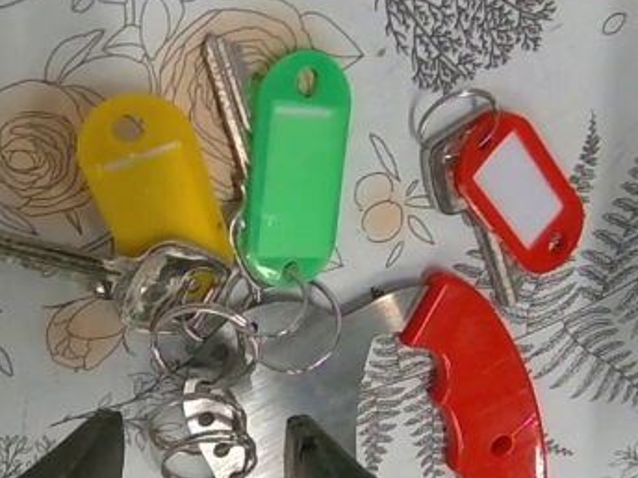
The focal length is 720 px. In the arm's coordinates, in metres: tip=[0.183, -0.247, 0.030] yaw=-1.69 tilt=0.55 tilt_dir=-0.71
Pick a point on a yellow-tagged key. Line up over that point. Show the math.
Yellow-tagged key: pixel (140, 154)
Spot straight below the gripper: (164, 381)
Gap right in the image ~ -0.007 m
Gap up in the image ~ 0.055 m
Image right, in the arm's axes = (cos(yaw), sin(yaw)) = (cos(-1.69), sin(-1.69)) = (-0.119, -0.993)
Image up, in the arm's axes = (-sin(yaw), cos(yaw)) = (0.993, -0.119)
Move = gap right * image right + gap up * image up = -0.007 * (-0.119, -0.993) + 0.055 * (0.993, -0.119) = (0.055, 0.000) m
Goal = tip + move = (0.183, -0.247) + (0.055, 0.000) = (0.238, -0.247) m
Length of the move = sqrt(0.055**2 + 0.000**2) = 0.055 m
Lined up before moving (within 0.02 m)? 0.055 >= 0.02, so no
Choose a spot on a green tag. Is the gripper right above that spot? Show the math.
Green tag: pixel (305, 97)
Spot straight below the gripper: (164, 381)
Gap right in the image ~ 0.030 m
Gap up in the image ~ 0.063 m
Image right, in the arm's axes = (cos(yaw), sin(yaw)) = (cos(-1.69), sin(-1.69)) = (-0.119, -0.993)
Image up, in the arm's axes = (-sin(yaw), cos(yaw)) = (0.993, -0.119)
Move = gap right * image right + gap up * image up = 0.030 * (-0.119, -0.993) + 0.063 * (0.993, -0.119) = (0.059, -0.037) m
Goal = tip + move = (0.183, -0.247) + (0.059, -0.037) = (0.242, -0.284) m
Length of the move = sqrt(0.059**2 + (-0.037)**2) = 0.070 m
Lined up (within 0.02 m)? 0.070 >= 0.02, so no
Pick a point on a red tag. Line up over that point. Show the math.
Red tag: pixel (510, 180)
Spot straight below the gripper: (164, 381)
Gap right in the image ~ 0.083 m
Gap up in the image ~ 0.043 m
Image right, in the arm's axes = (cos(yaw), sin(yaw)) = (cos(-1.69), sin(-1.69)) = (-0.119, -0.993)
Image up, in the arm's axes = (-sin(yaw), cos(yaw)) = (0.993, -0.119)
Move = gap right * image right + gap up * image up = 0.083 * (-0.119, -0.993) + 0.043 * (0.993, -0.119) = (0.033, -0.088) m
Goal = tip + move = (0.183, -0.247) + (0.033, -0.088) = (0.216, -0.335) m
Length of the move = sqrt(0.033**2 + (-0.088)**2) = 0.094 m
Lined up before moving (within 0.02 m)? 0.094 >= 0.02, so no
